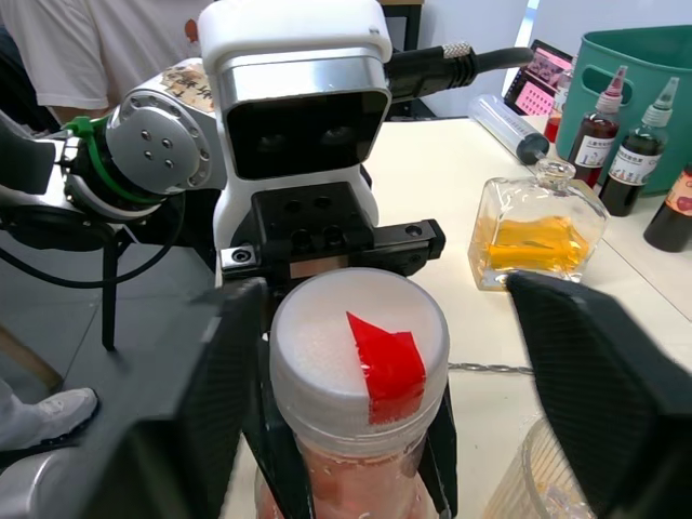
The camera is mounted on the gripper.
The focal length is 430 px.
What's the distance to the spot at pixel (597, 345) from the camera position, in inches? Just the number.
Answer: 2.7
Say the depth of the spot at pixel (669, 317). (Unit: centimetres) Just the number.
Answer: 36.4
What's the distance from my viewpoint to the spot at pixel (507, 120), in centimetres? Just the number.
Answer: 59.3
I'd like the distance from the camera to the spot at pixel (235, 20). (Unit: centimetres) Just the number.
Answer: 9.5
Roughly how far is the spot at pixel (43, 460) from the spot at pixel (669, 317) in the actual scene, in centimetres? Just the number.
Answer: 55.2
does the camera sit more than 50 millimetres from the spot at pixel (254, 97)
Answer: yes
